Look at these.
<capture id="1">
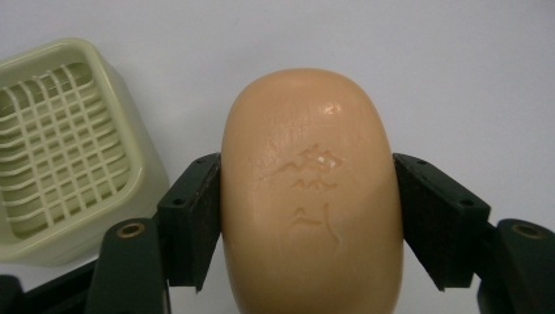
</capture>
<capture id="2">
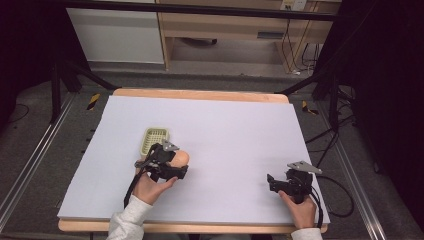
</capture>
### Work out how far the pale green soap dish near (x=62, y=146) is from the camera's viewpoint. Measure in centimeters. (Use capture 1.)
16.8

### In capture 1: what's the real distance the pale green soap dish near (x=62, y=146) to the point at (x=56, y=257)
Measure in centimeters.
6.3

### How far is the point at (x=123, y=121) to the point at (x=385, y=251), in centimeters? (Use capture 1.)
14.8

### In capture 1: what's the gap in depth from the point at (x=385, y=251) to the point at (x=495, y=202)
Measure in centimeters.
9.7

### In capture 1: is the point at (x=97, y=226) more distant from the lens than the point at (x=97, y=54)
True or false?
false

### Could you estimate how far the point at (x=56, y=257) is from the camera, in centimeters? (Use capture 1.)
14.8

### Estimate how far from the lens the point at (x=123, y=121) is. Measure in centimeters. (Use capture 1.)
15.8

